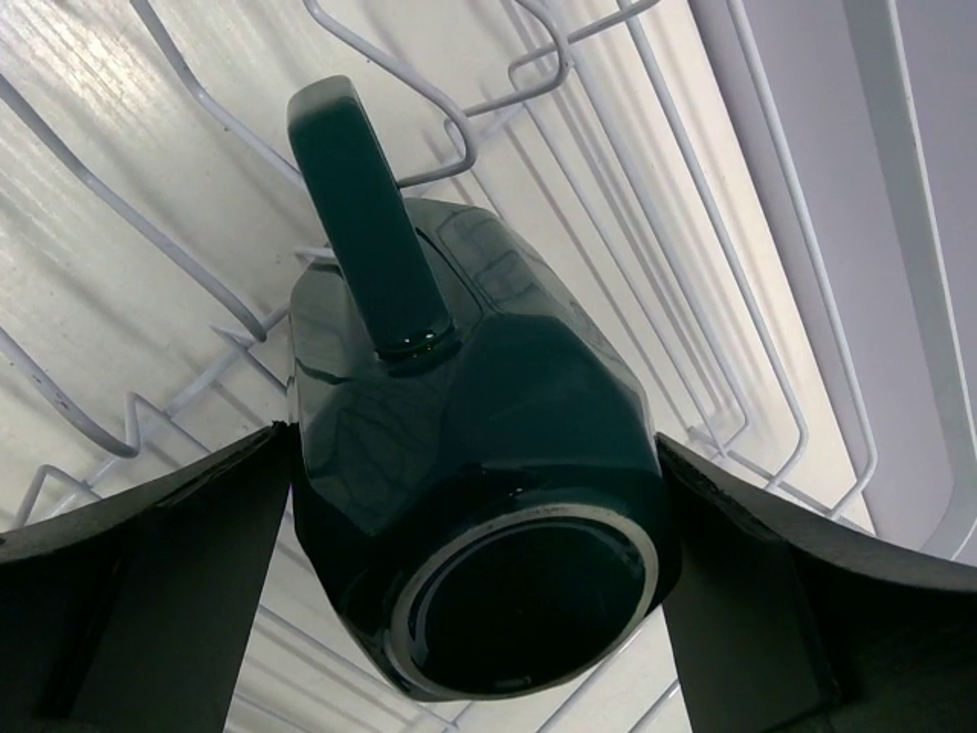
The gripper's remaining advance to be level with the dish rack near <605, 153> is 137 mm.
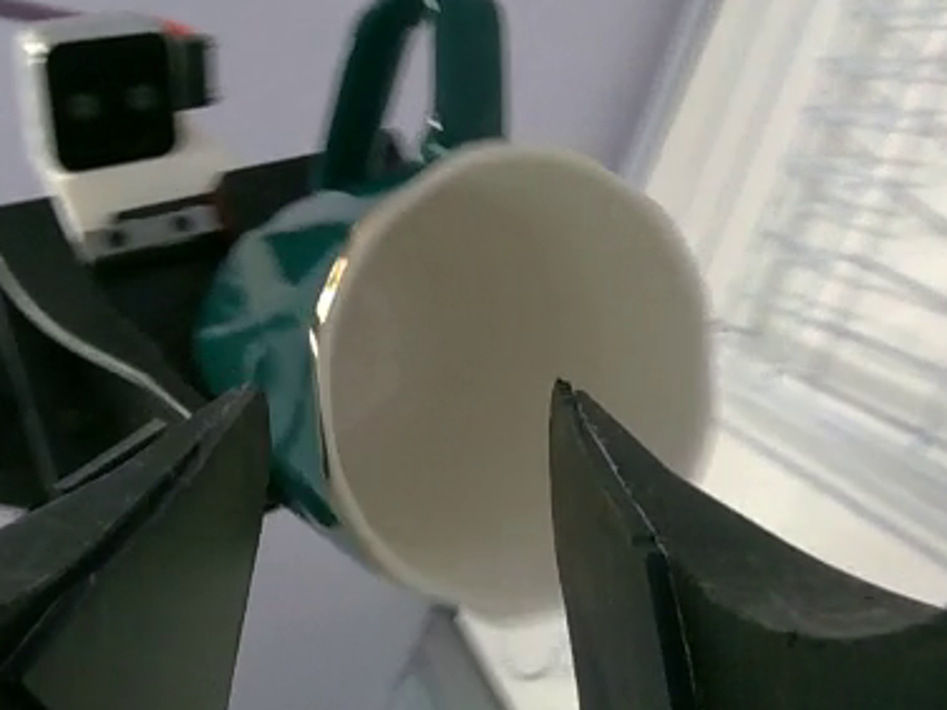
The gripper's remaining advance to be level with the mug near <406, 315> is 48 mm.
